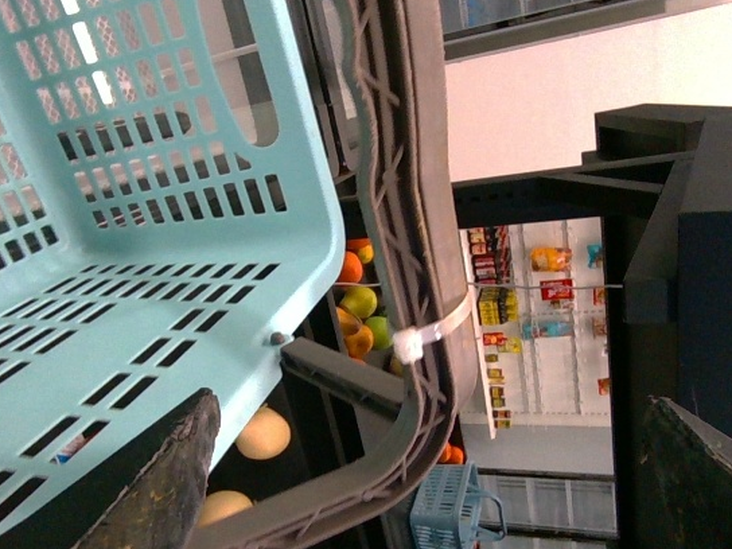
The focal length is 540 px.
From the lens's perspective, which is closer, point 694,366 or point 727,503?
point 727,503

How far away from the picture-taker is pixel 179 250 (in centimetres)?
36.7

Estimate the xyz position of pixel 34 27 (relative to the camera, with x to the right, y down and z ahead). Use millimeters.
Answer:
(-192, -143, 321)

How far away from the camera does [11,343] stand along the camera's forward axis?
283 mm

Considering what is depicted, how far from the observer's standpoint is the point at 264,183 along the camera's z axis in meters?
0.335

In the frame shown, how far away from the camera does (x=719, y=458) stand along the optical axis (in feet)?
0.255

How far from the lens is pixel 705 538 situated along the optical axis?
0.081m

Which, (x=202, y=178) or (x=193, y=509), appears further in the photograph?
(x=202, y=178)

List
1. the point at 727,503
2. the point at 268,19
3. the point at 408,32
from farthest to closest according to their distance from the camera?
the point at 268,19 > the point at 408,32 > the point at 727,503

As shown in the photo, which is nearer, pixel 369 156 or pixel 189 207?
pixel 369 156

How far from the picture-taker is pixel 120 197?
360 mm

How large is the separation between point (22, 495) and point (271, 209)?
205mm

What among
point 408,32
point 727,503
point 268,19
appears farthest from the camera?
point 268,19

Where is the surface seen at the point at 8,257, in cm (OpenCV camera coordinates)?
(-22.0, -1.0, 33.5)

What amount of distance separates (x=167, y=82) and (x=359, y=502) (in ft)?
0.909

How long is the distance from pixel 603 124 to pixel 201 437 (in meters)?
1.092

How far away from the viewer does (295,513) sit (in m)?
0.150

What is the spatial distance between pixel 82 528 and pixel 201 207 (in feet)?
1.020

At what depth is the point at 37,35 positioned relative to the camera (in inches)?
12.71

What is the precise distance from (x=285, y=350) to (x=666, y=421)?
17.5cm

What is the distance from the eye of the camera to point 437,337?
140 mm

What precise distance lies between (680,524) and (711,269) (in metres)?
0.243

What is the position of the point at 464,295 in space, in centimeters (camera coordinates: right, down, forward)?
(2.7, 0.6, 14.6)
